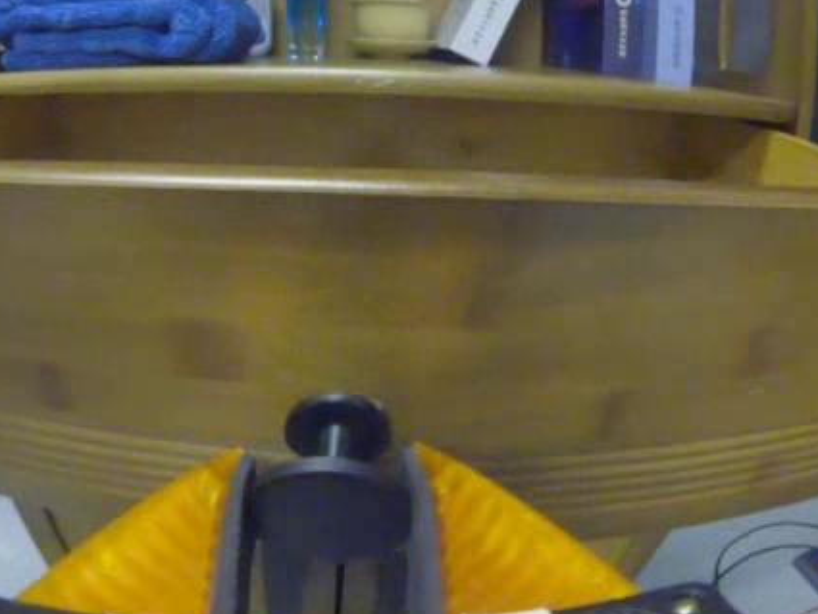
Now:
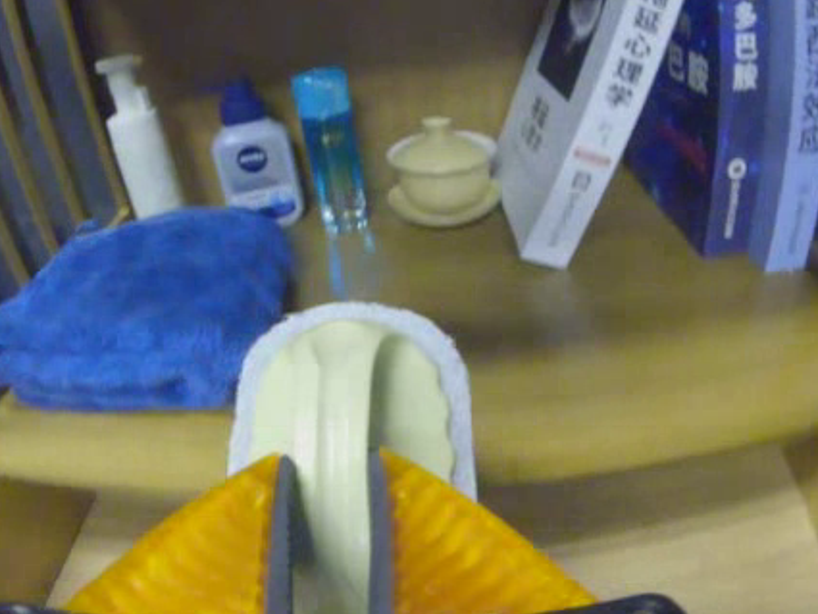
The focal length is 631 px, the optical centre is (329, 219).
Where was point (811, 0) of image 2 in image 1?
out of view
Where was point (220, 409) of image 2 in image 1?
[183, 65]
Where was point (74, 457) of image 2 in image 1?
[43, 75]
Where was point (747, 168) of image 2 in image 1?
out of view
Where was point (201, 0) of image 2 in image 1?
out of view
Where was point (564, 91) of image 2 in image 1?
out of view
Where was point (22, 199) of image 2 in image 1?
out of view
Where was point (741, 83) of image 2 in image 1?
out of view
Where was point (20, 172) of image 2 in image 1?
out of view
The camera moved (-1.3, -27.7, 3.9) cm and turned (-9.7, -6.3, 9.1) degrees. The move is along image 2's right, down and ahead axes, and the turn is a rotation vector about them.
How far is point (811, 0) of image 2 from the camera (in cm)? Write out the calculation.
Same point in image 1: out of view, so can't triangulate
Estimated depth ≈ 24.9 cm
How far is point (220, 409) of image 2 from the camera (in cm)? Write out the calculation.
Same point in image 1: (183, 65)
Lens distortion: too large to triangulate
Estimated depth ≈ 32.3 cm
